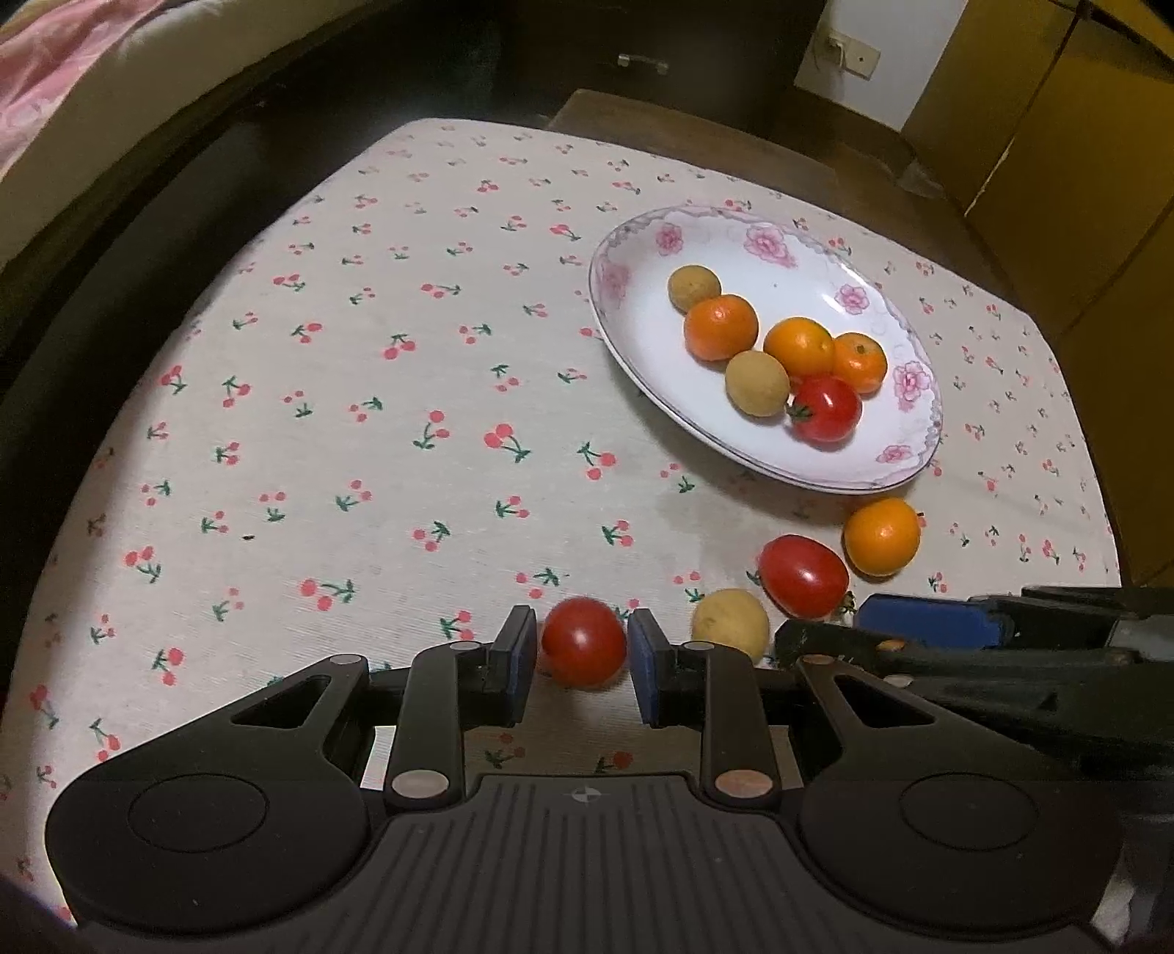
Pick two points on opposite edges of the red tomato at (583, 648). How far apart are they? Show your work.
Actual span ≈ 2.7 cm
Opposite edges: (583, 596), (583, 687)
Span in the image = 687 - 596 = 91 px
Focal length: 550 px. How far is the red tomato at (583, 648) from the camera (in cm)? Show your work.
Distance = focal length × actual span / span in the image = 550 × 2.7 / 91 = 16.3 cm
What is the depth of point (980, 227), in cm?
80.7
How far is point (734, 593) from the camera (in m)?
0.184
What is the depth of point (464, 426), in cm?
21.6
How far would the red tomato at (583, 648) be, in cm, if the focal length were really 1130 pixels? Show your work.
Distance = focal length × actual span / span in the image = 1130 × 2.7 / 91 = 33.5 cm
